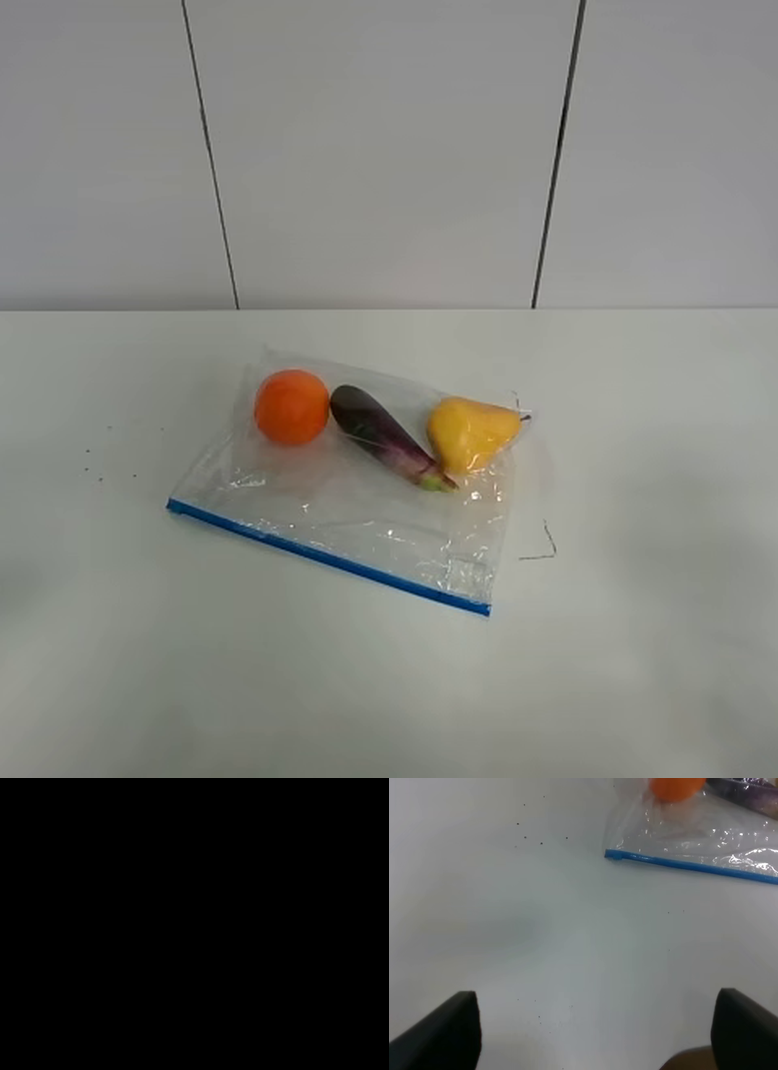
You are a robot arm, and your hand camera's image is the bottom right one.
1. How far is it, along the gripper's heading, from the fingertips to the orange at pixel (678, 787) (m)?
about 0.242 m
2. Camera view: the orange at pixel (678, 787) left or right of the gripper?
right
